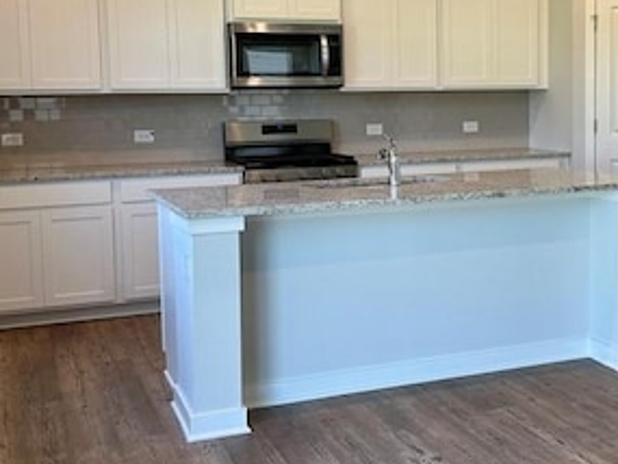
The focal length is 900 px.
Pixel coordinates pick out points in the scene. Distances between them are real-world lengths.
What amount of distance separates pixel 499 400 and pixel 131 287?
2.55 m

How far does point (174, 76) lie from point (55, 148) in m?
0.88

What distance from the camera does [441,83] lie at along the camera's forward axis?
629 cm

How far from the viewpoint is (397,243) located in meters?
4.01

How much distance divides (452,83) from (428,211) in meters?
2.53

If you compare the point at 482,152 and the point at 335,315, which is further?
the point at 482,152

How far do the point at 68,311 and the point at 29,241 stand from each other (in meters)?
0.49

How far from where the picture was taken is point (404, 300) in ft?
13.4

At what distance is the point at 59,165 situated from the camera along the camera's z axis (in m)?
5.86

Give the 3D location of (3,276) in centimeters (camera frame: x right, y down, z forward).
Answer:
(-167, 23, 538)

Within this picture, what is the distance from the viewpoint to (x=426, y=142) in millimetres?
6630

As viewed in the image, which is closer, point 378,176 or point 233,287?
point 233,287

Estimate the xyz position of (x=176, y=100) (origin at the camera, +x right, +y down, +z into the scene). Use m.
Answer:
(-0.85, -0.87, 6.07)

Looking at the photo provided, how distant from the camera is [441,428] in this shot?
360cm

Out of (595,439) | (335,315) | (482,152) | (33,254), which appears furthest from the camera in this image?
(482,152)

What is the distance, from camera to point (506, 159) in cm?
621

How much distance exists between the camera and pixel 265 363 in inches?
156

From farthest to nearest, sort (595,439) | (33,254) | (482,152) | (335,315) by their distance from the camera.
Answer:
(482,152) → (33,254) → (335,315) → (595,439)

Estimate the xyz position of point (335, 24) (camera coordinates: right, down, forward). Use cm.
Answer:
(17, -136, 590)

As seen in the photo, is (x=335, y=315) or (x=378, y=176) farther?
(x=378, y=176)

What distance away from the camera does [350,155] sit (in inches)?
252

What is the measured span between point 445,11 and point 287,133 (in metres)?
1.40

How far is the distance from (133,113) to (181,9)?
0.77 m
